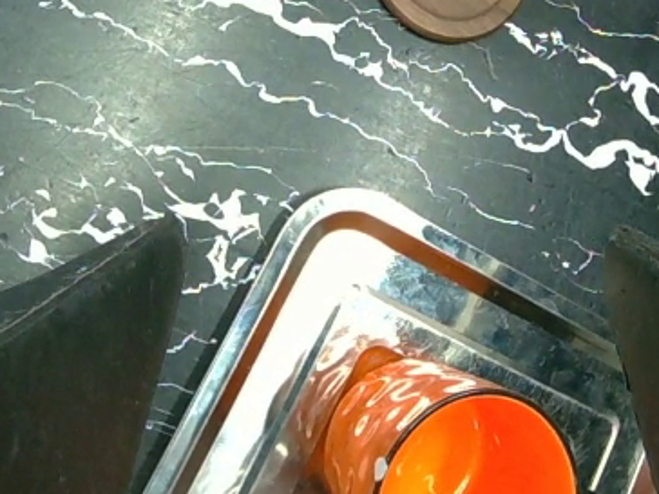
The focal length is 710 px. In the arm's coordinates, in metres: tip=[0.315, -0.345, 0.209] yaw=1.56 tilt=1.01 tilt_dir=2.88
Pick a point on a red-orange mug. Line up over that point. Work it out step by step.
Red-orange mug: pixel (457, 482)
Spot straight below the gripper: (247, 229)
Gap right in the picture ≈ 0.097 m
Gap up in the picture ≈ -0.119 m
Picture right, in the arm's axes = (cos(yaw), sin(yaw)) = (cos(1.56), sin(1.56)) = (0.011, 1.000)
Picture up, in the arm's axes = (-sin(yaw), cos(yaw)) = (-1.000, 0.011)
Move = gap right * picture right + gap up * picture up = 0.097 * (0.011, 1.000) + (-0.119) * (-1.000, 0.011) = (0.120, 0.096) m
Target = tip + move = (0.315, -0.345) + (0.120, 0.096) = (0.435, -0.249) m
Distance to move = sqrt(0.120^2 + 0.096^2) = 0.154 m
Lined up before the move (within 0.02 m)? 0.154 >= 0.02, so no
